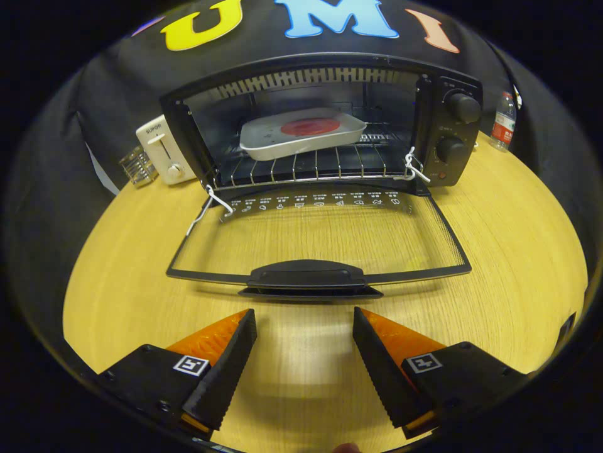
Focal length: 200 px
The point at x=445, y=316 is at a depth of eleven centimetres.
In camera coordinates, the point at x=205, y=321 has a depth of fourteen centimetres.
The distance from the camera to the white toaster at x=164, y=150 comes out to twenty-four centimetres.
The point at x=425, y=294 is at a depth of thirteen centimetres.
